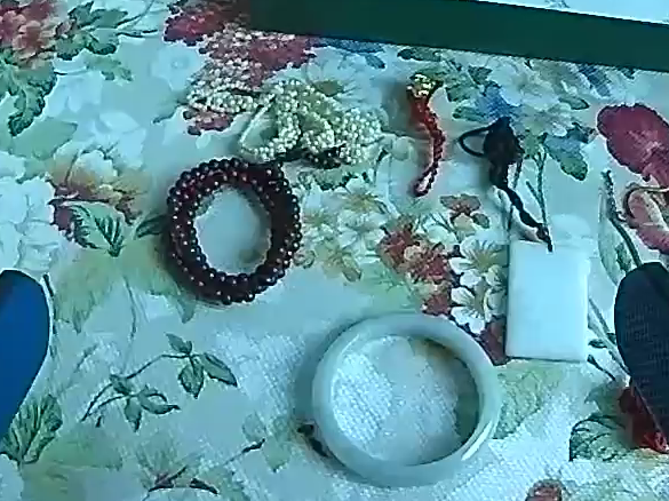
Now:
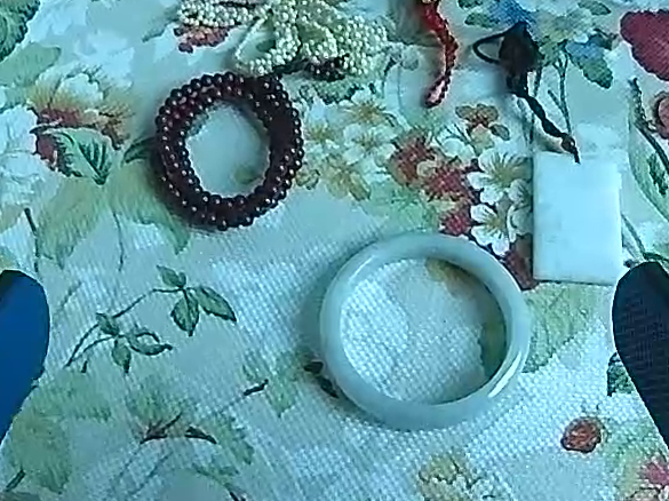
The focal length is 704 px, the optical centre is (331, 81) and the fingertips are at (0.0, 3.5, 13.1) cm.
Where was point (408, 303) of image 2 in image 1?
[392, 375]
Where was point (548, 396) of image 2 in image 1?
[515, 460]
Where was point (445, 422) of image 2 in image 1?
[422, 481]
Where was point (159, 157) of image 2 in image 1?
[169, 234]
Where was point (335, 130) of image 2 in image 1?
[330, 216]
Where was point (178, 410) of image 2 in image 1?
[184, 463]
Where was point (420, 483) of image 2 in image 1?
out of view
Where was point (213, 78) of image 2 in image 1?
[220, 163]
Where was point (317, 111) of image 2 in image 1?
[314, 197]
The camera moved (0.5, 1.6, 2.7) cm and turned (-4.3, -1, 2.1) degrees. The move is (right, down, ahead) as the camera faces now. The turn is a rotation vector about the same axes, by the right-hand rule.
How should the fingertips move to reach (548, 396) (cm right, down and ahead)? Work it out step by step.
In image 1: (515, 460)
Lens distortion: too large to triangulate
Depth by eye ≈ 20.9 cm
Right of the camera ≈ 7.2 cm
Down from the camera ≈ 10.5 cm
From the fingertips = (right, down, depth) − fingertips = (7.2, 10.5, 20.9) − (0.0, 3.5, 13.1) = (7.2, 7.0, 7.8) cm
Is that point where the fingertips would close? no
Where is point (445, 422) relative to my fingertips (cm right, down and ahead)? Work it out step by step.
In image 1: (422, 481)
Lens distortion: too large to triangulate
Depth by eye ≈ 19.8 cm
Right of the camera ≈ 3.5 cm
Down from the camera ≈ 10.6 cm
From the fingertips = (right, down, depth) − fingertips = (3.5, 10.6, 19.8) − (0.0, 3.5, 13.1) = (3.5, 7.1, 6.7) cm
Is that point where the fingertips would close? no
